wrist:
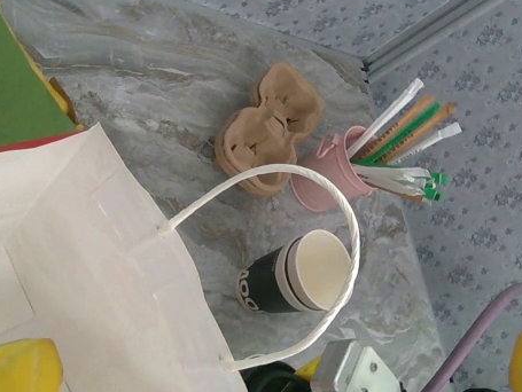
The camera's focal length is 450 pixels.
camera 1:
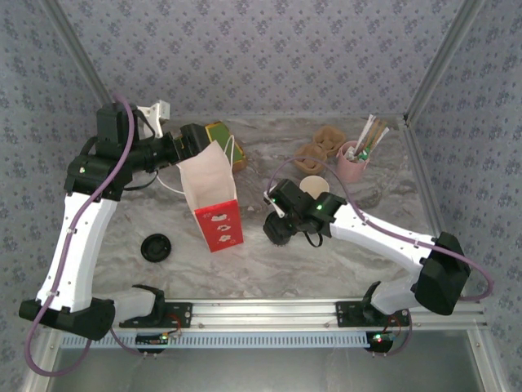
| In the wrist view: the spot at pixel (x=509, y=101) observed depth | 77.8 cm |
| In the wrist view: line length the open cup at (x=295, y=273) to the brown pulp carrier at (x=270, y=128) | 22.6 cm |
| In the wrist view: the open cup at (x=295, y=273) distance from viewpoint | 45.8 cm |
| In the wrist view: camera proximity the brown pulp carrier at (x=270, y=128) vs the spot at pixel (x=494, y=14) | the brown pulp carrier at (x=270, y=128) |
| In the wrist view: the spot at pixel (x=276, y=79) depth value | 65.1 cm |
